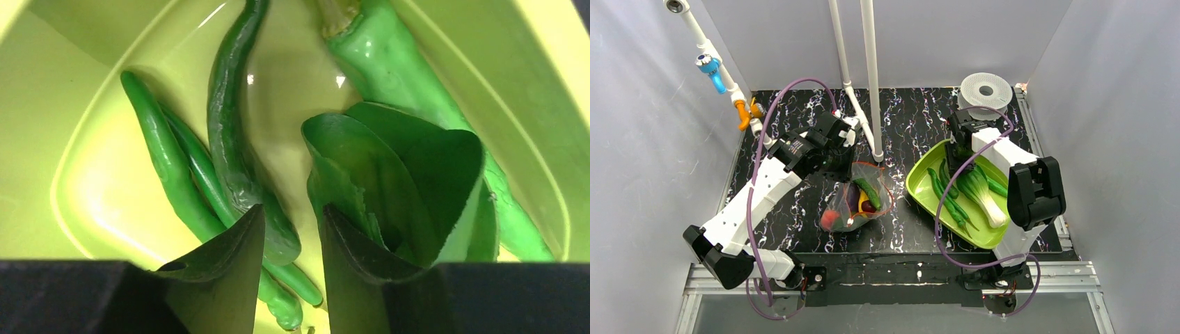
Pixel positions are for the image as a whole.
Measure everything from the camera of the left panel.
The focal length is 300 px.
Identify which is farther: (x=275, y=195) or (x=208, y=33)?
(x=275, y=195)

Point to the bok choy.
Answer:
[405,181]

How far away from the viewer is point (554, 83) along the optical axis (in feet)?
0.26

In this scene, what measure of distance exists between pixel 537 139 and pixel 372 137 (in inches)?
2.60

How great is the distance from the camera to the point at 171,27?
13.3 cm

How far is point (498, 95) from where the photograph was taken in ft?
0.39

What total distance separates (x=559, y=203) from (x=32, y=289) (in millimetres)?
208

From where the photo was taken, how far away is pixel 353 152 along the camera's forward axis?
0.14 meters

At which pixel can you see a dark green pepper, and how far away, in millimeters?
(230, 126), 146 millimeters

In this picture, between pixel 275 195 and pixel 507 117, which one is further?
pixel 275 195

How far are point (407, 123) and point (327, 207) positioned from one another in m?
0.05

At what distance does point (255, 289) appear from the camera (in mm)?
105

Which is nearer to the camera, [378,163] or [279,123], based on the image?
[378,163]

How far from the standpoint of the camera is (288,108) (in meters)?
0.16

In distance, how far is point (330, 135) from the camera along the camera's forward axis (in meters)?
0.15

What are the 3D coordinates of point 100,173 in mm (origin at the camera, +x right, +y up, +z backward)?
(-122, -2, -188)

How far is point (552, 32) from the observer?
70 millimetres

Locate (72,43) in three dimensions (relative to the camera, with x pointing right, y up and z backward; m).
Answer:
(-0.071, 0.041, -0.095)

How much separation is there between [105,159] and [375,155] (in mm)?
159

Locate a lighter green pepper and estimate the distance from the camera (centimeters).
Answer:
(162, 159), 15.3 centimeters
